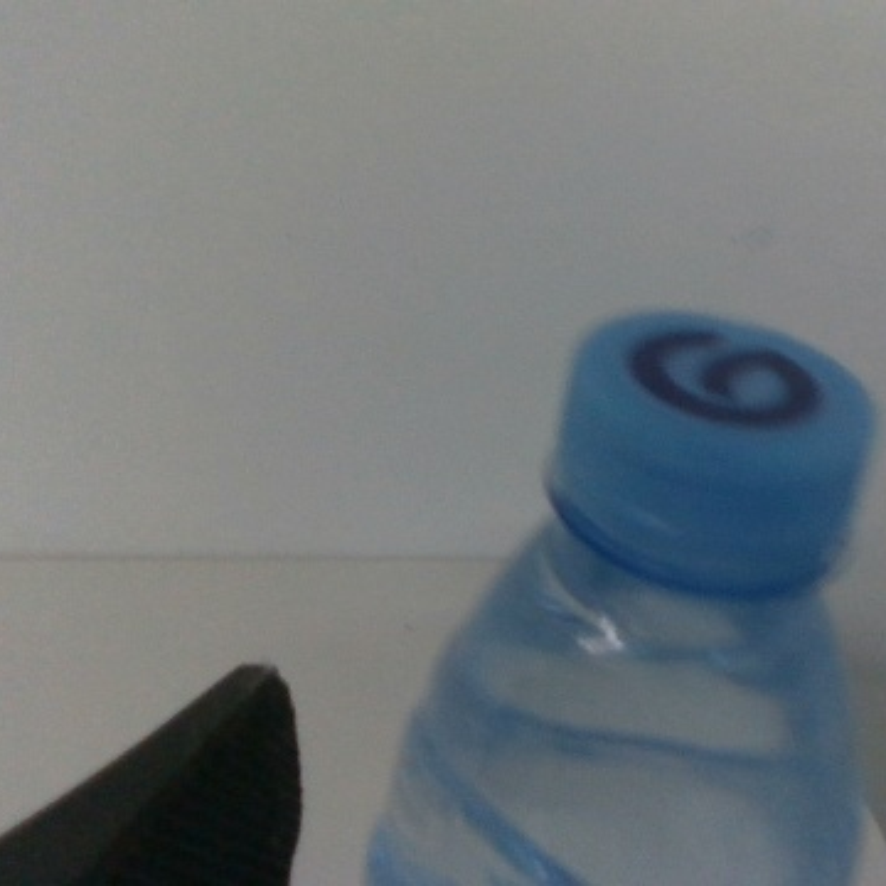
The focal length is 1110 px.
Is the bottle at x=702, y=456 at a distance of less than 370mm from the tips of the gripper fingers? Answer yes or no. Yes.
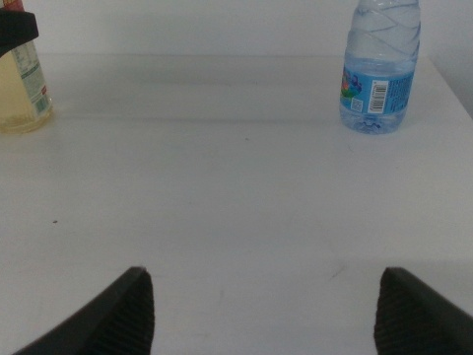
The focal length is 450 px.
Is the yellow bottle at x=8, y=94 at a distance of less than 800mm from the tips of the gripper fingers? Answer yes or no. Yes.
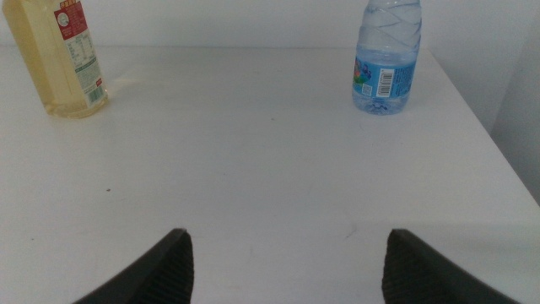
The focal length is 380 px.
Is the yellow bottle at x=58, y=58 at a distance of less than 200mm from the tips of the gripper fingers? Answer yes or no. No.
